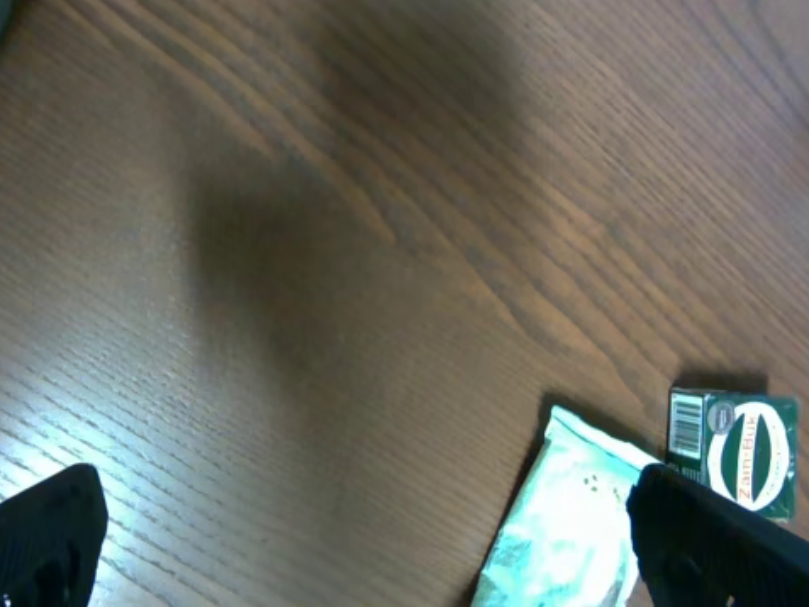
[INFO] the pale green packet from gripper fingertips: 19 centimetres
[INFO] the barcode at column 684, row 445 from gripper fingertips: 25 centimetres
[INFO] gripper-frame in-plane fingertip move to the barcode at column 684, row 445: right by 16 centimetres, down by 12 centimetres
